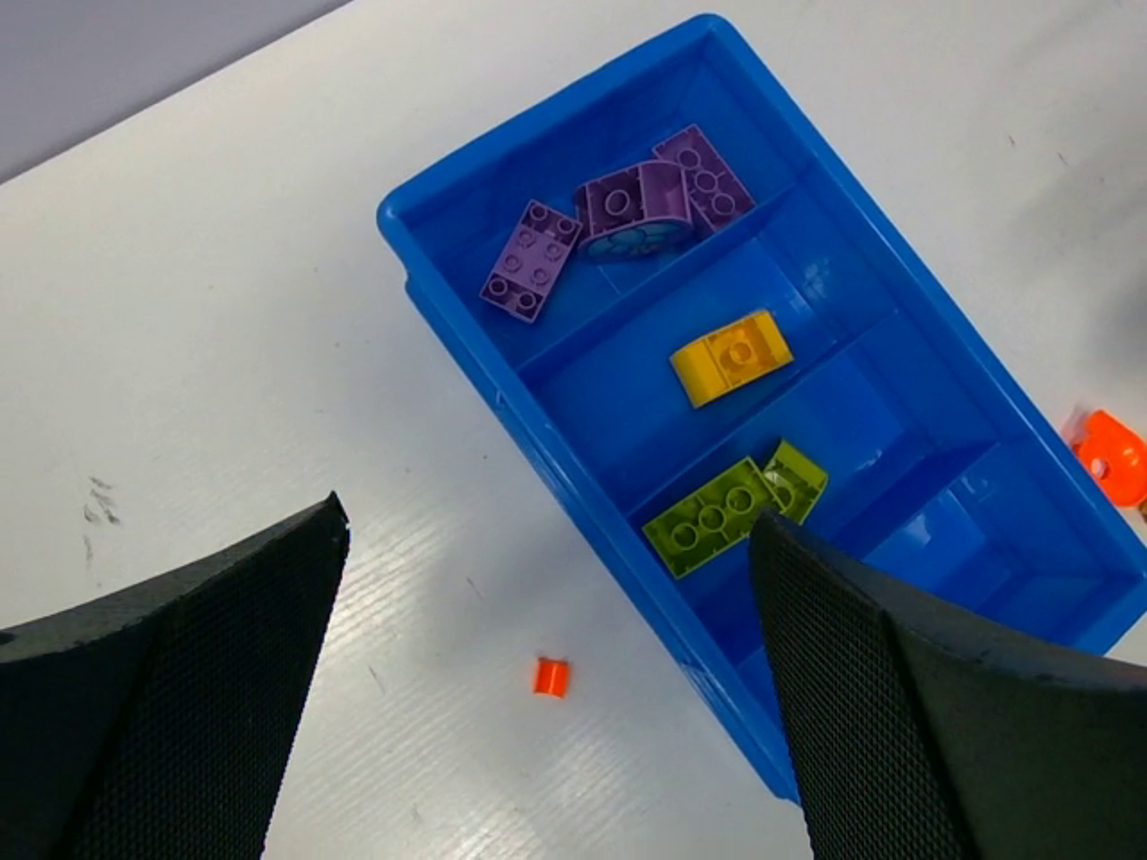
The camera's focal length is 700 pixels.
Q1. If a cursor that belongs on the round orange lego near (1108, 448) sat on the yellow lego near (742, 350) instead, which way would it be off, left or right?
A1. Left

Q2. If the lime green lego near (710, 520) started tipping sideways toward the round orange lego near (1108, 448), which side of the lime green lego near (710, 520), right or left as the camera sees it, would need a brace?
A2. Right

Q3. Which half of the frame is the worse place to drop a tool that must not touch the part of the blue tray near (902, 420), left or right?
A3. Right

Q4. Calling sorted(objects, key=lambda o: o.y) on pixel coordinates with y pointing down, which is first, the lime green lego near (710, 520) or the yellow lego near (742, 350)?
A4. The yellow lego

